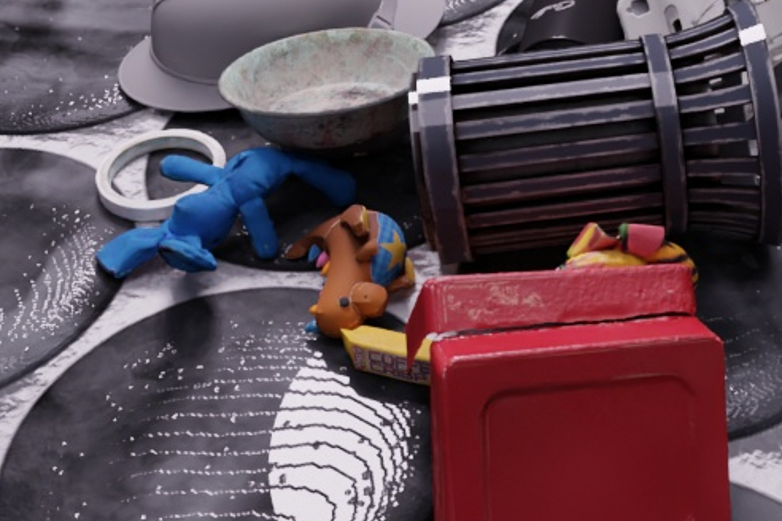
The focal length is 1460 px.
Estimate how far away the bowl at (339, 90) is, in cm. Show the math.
Opposite edges: (218, 84), (413, 84)
True size ≈ 14.1 cm
Apparent size = 413 − 218 = 195 px
Depth = focal length × true size / apparent size = 1460 × 14.1 / 195 = 105.6 cm
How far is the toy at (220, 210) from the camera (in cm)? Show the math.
Opposite edges: (97, 259), (353, 179)
True size ≈ 18.2 cm
Apparent size = √((353 − 97)² + (259 − 179)²) = 268 px
Depth = focal length × true size / apparent size = 1460 × 18.2 / 268 = 99.1 cm
